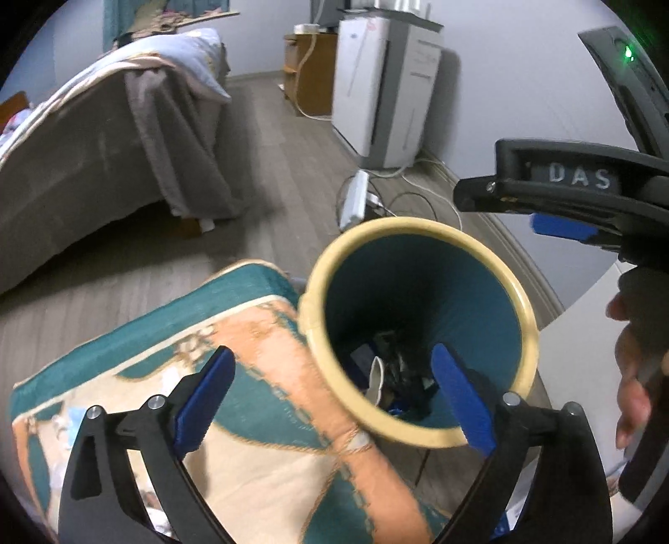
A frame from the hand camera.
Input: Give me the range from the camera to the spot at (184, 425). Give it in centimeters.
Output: About 6cm.
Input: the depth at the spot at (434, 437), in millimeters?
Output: Somewhere near 158mm.
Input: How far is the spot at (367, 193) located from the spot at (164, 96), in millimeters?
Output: Best guess: 594mm.
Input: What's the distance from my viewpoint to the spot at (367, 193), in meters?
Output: Estimated at 0.73m.
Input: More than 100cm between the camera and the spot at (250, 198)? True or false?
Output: False
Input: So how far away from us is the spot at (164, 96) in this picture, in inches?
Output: That's 13in.
